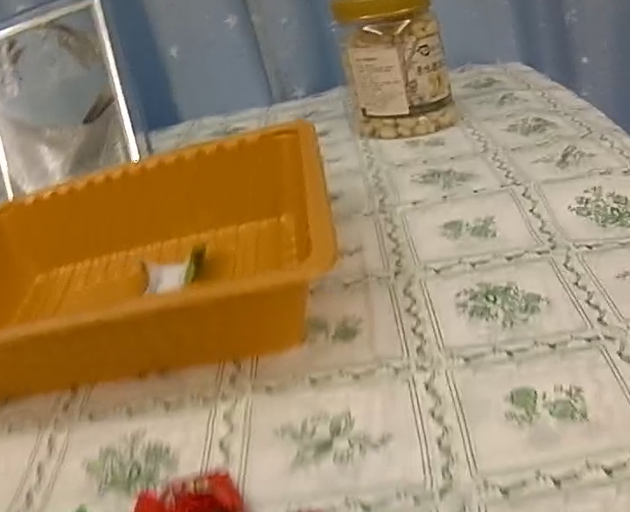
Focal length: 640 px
Operator: what depth is the point at (434, 262) at
Reply in plain English.
Robot: It's about 408mm away.
Operator: How far back from the lens is the point at (428, 110)? Reply in plain English.
Robot: About 606mm.
Operator: how far is the point at (434, 262) from the point at (402, 417) in real life
Reply in plain English.
Robot: I get 138mm.
Operator: Determine the distance from the point at (428, 110) to the point at (328, 425). Reply in plain English.
Robot: It comes to 390mm.
Operator: What's the camera depth reading for the point at (328, 425)? Reply in plain English.
Robot: About 298mm.
Operator: Which has the lower depth value, the point at (462, 135) or the point at (402, 417)? Reply in plain English.
Robot: The point at (402, 417) is closest.
Operator: distance from camera to the point at (339, 408)? Reply in plain English.
Robot: I'd estimate 307mm.
